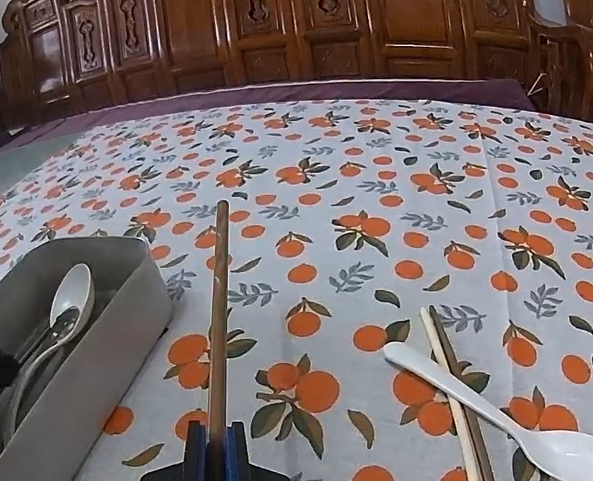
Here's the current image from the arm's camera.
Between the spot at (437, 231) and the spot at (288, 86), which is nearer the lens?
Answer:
the spot at (437, 231)
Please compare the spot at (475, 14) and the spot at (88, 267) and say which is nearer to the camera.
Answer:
the spot at (88, 267)
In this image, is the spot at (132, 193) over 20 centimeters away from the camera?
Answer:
yes
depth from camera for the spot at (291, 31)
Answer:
123.4 centimeters
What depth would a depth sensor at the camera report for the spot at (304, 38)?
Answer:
123.1 centimeters
